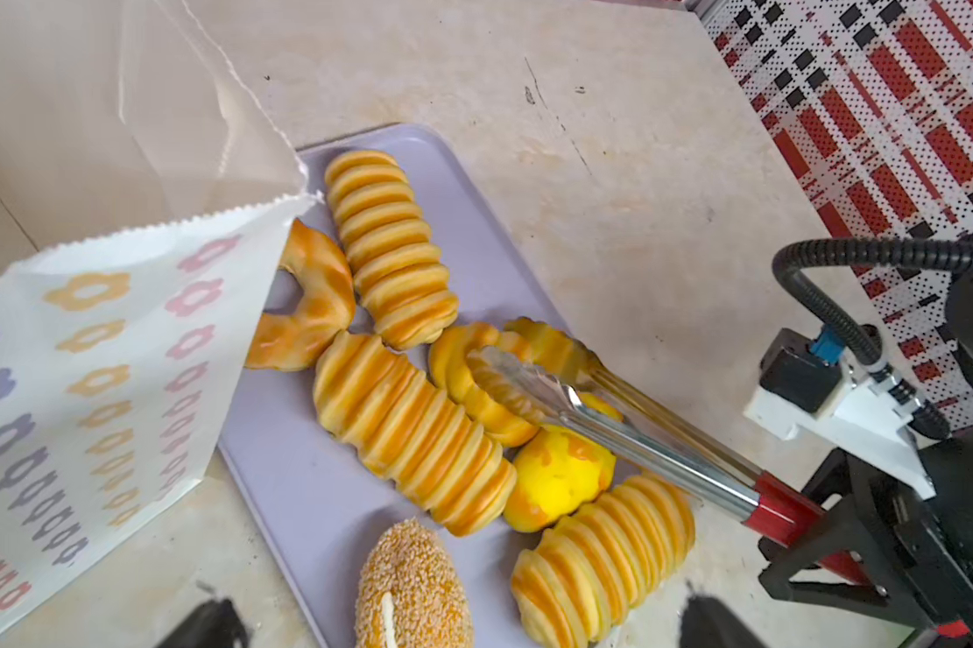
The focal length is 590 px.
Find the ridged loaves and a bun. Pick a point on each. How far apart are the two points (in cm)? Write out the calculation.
Ridged loaves: at (412, 433), depth ≈ 35.6 cm
Bun: at (557, 479), depth ≈ 38.9 cm
Difference in the image plane ≈ 9.9 cm
Depth difference = 38.9 - 35.6 = 3.3 cm
Total distance = sqrt(difference in the image plane^2 + depth difference^2) = sqrt(9.9^2 + 3.3^2) = 10.4 cm
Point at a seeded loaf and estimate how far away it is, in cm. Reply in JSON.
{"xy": [412, 647], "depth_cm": 29.6}
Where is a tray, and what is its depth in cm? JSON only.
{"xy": [299, 496], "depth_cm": 35.3}
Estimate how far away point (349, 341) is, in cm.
37.1
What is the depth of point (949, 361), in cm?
70.6
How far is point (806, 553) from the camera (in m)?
0.33
